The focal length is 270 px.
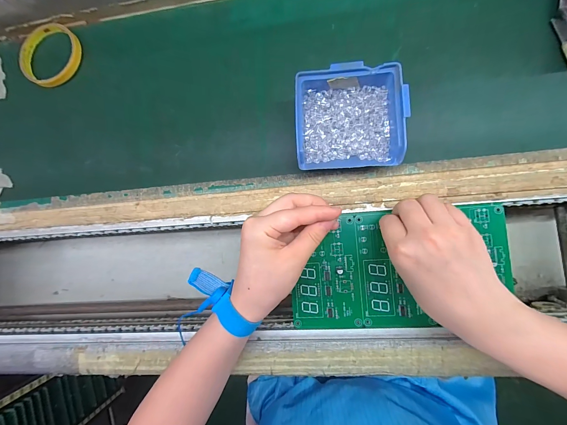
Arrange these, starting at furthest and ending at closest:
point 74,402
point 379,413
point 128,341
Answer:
point 74,402, point 128,341, point 379,413

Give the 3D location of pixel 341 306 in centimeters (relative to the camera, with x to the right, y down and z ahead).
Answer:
(6.4, 10.5, 29.9)

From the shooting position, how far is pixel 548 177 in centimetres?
27.1

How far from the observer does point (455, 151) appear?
28.9cm

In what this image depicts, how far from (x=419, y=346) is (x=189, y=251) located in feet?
1.154

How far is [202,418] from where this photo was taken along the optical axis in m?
0.278

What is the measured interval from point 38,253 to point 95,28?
0.389 m

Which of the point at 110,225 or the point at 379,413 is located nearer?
the point at 379,413

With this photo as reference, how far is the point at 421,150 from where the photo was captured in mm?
296

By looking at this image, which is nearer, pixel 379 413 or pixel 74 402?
pixel 379 413

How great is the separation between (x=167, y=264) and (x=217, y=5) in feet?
1.259

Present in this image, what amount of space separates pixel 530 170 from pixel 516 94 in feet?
0.270

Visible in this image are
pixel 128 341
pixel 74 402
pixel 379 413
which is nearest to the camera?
pixel 379 413

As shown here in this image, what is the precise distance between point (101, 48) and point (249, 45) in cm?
20.5

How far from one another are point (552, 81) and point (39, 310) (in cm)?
76.1

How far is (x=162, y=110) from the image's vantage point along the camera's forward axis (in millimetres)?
340

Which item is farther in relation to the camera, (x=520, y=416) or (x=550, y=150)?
(x=520, y=416)

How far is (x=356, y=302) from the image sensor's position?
29.7 cm

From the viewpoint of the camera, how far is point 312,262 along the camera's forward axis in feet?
1.002

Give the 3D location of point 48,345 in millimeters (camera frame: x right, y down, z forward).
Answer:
(-301, 170, 342)

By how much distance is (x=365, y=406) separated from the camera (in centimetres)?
28.1

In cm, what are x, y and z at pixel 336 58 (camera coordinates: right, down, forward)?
(6.3, -18.1, 31.4)

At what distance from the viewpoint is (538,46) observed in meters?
0.278
